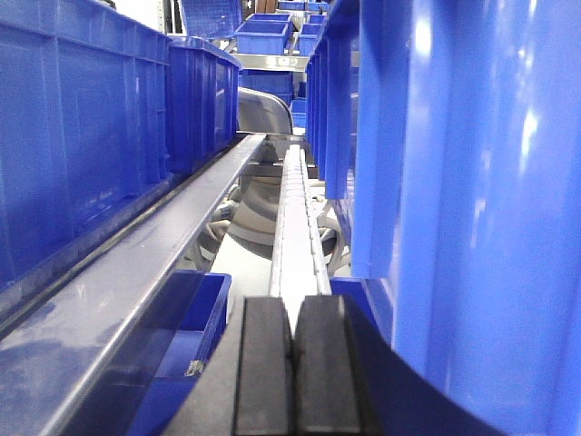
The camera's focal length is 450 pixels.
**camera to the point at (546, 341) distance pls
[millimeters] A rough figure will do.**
173 millimeters

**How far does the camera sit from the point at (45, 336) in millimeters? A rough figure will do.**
212 millimeters

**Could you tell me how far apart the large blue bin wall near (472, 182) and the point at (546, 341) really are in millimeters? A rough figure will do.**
67 millimeters

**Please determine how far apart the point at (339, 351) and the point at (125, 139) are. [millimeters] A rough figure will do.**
363 millimeters

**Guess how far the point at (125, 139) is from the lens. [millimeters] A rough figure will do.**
404 millimeters

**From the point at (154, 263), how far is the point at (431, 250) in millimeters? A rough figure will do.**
177 millimeters

